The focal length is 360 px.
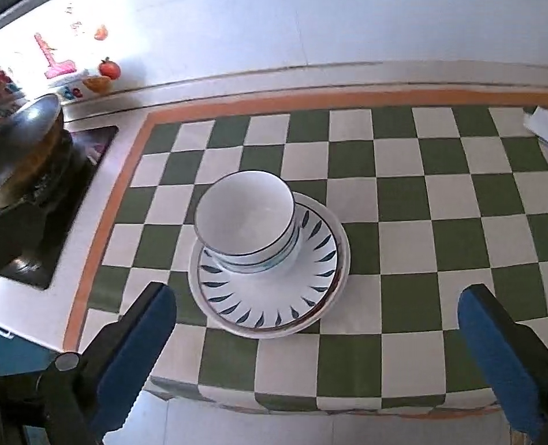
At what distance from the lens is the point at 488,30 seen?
0.49 m

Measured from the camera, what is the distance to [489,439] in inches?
32.99

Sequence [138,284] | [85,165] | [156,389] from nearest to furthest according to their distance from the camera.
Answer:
[156,389]
[138,284]
[85,165]

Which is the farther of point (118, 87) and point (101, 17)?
point (118, 87)

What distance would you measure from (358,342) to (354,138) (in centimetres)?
33.8

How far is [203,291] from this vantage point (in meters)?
0.44

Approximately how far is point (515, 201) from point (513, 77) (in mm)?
308

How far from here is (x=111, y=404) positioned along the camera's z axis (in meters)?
0.07

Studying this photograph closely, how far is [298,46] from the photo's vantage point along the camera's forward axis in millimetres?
610

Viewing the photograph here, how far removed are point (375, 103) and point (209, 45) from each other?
0.34 m

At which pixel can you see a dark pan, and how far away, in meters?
(15,155), 0.689 meters

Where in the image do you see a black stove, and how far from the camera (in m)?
(52,208), 0.648 m

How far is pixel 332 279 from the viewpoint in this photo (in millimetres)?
411

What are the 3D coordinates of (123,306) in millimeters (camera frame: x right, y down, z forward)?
(-232, 131, 505)

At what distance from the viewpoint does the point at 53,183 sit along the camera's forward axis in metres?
0.63

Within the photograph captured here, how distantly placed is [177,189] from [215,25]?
31.2 cm

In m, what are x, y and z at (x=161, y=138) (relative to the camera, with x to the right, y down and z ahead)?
(-0.232, -0.165, 0.690)

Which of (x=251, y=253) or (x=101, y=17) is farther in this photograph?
(x=101, y=17)

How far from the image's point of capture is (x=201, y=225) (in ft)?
1.28
